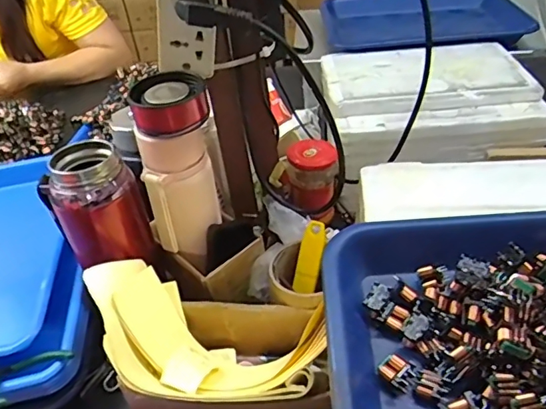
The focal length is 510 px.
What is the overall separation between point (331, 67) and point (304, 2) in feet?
7.076

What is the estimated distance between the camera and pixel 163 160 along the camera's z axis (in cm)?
50.0

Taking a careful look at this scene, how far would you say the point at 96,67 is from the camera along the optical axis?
1.202 metres

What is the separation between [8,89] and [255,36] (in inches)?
33.30

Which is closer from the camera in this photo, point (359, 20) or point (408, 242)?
point (408, 242)

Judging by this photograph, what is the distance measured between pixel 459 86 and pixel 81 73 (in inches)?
34.99

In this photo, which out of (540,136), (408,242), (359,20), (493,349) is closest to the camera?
(493,349)

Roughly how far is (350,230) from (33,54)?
1.093 m

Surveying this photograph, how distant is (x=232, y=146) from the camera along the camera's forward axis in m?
0.594

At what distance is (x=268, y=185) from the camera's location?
0.612 metres

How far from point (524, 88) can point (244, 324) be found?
18.87 inches

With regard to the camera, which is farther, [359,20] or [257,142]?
[359,20]

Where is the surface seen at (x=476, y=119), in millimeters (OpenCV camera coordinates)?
(262, -110, 640)

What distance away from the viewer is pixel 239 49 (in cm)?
52.1

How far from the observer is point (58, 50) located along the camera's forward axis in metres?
1.250

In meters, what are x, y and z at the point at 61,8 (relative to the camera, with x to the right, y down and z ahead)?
(-0.478, -0.445, 1.176)

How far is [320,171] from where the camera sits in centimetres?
65.2

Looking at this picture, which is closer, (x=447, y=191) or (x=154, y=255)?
(x=447, y=191)

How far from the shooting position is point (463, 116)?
0.644m

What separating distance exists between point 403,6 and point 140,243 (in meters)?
0.583

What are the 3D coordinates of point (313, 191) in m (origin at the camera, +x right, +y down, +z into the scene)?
(0.054, -0.018, 0.671)

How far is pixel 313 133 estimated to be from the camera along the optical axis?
0.717 m

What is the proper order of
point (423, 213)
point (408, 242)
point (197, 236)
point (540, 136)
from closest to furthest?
1. point (408, 242)
2. point (423, 213)
3. point (197, 236)
4. point (540, 136)
